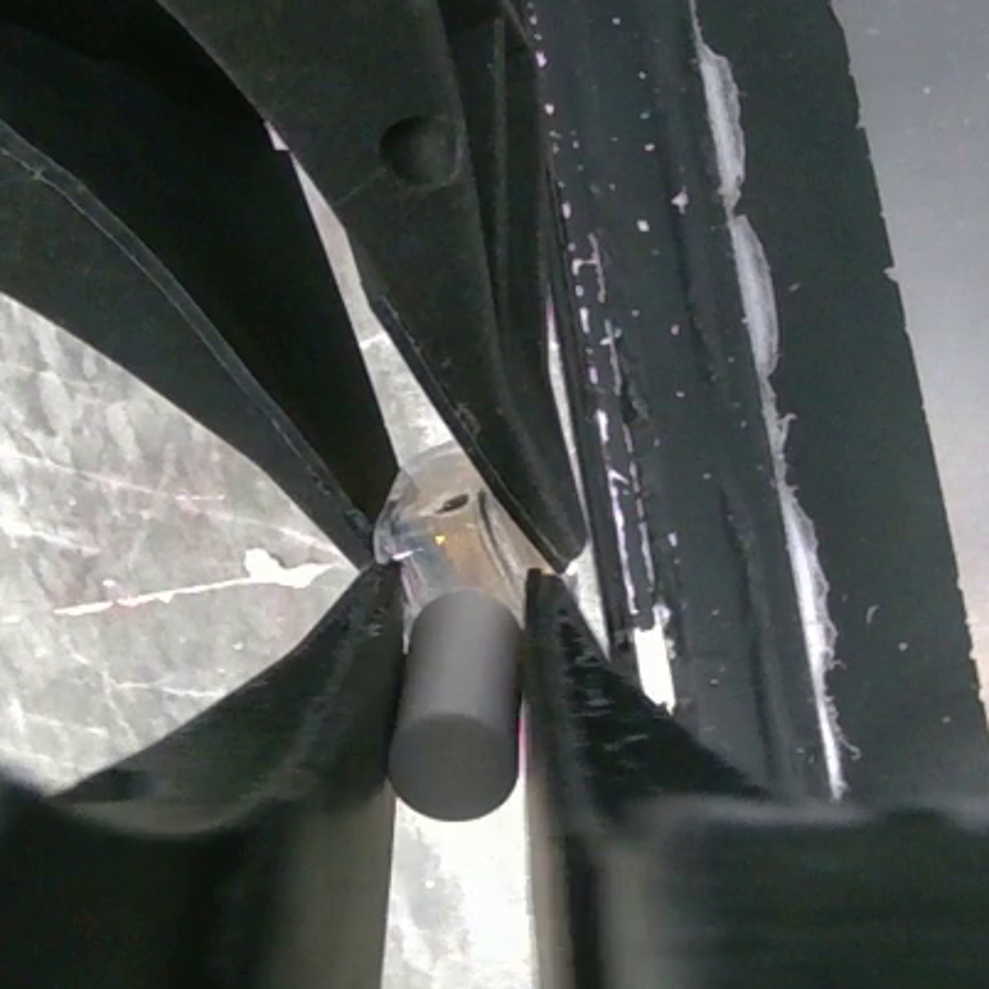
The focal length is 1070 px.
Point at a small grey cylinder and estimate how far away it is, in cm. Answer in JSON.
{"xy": [453, 731], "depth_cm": 11.9}
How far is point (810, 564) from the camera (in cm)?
38.2
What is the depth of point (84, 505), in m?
0.429
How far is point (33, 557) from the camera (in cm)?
43.1
